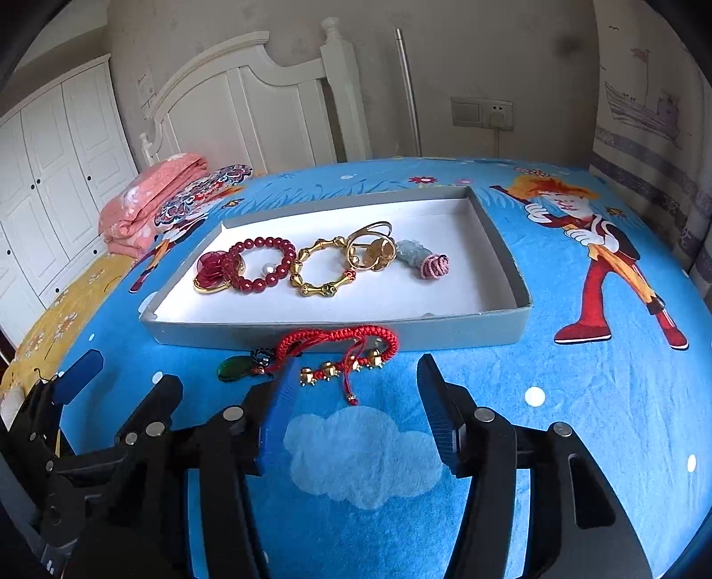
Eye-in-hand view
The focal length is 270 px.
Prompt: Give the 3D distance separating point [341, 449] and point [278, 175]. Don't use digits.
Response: fifty centimetres

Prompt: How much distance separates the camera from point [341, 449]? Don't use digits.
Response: twelve centimetres

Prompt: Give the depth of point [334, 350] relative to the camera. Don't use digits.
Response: seventeen centimetres

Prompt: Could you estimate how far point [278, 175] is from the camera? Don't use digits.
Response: forty-nine centimetres

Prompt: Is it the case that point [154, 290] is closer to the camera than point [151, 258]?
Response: yes

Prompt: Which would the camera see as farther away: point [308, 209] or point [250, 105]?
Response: point [250, 105]

